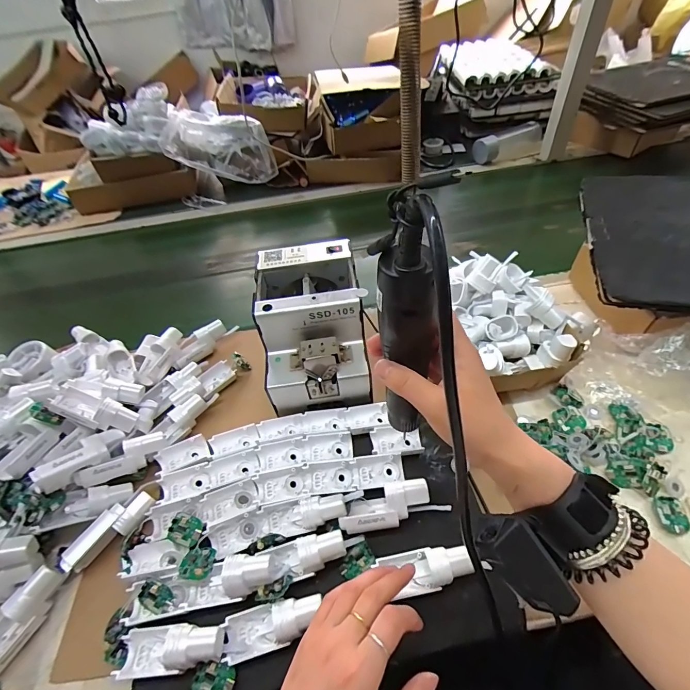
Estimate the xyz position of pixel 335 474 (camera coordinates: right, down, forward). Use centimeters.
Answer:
(-1.0, 14.6, 42.0)

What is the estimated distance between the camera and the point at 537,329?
1.586 ft

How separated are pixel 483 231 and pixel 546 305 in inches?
25.91

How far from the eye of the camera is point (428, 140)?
982 mm

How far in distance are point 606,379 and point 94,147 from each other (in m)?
1.119

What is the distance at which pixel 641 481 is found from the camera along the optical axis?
39.6 centimetres

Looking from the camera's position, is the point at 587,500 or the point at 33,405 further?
the point at 33,405

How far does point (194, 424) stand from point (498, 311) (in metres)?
0.430

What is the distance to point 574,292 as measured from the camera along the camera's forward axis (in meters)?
0.604

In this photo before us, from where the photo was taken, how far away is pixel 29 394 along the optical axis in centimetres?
45.4

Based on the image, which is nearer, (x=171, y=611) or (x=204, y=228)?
(x=171, y=611)

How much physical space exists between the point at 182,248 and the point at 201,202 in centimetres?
12.6

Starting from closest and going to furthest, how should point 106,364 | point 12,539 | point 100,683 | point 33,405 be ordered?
point 100,683 < point 12,539 < point 33,405 < point 106,364

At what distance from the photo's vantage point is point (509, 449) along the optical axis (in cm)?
24.2

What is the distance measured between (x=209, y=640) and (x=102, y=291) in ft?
2.678

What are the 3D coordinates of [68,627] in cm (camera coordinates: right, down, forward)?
(-27.1, 27.8, 36.7)

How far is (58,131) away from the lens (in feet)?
6.850

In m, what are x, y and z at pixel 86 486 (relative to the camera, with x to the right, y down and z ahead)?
(-0.286, 0.156, 0.414)

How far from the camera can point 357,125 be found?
861 millimetres

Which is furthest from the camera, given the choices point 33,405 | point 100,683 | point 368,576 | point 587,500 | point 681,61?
point 681,61

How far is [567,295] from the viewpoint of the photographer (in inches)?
23.77

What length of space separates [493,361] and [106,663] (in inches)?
19.32

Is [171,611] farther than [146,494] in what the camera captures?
No
